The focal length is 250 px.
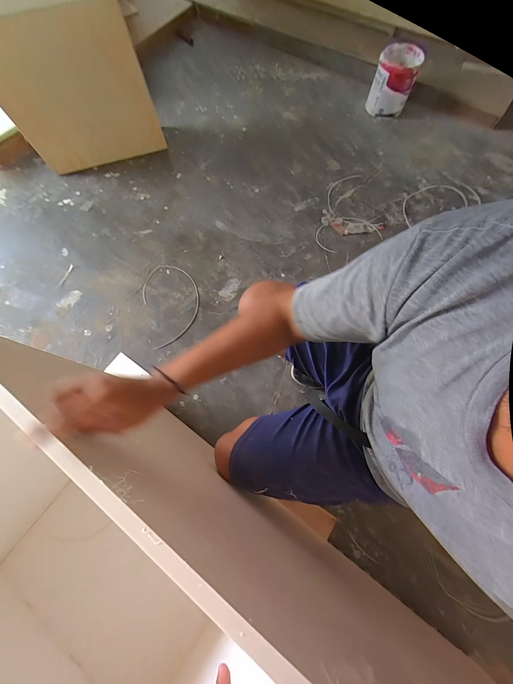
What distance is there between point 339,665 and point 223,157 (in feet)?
4.728

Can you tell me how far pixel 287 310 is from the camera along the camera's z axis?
0.366 meters

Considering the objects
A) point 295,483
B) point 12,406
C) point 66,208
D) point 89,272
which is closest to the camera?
point 12,406

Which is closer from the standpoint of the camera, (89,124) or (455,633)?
(455,633)

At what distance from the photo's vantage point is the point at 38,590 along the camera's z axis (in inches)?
26.47

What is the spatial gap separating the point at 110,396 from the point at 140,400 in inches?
1.33

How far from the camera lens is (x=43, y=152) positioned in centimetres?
113.7

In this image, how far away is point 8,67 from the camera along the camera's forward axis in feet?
2.903

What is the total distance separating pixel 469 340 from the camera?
196 mm

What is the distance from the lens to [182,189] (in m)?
1.108

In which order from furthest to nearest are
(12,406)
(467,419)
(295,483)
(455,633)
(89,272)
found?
(89,272), (455,633), (295,483), (12,406), (467,419)

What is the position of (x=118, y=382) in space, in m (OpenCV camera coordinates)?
(-0.169, 0.050, 0.310)

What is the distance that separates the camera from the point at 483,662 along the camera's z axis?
0.600 metres

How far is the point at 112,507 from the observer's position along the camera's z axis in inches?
10.01

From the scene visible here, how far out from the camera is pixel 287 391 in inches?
32.98

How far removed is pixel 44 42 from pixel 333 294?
1.342 m

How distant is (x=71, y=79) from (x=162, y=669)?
1932 millimetres

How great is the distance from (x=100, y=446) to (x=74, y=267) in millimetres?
980

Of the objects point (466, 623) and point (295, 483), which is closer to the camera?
point (295, 483)

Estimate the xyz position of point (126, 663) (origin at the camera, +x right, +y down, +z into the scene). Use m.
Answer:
(-0.334, 0.827, 0.650)

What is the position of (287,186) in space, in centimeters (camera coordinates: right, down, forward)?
(13.4, -67.1, 108.9)

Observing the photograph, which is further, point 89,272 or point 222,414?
point 89,272

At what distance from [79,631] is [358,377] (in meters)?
0.962
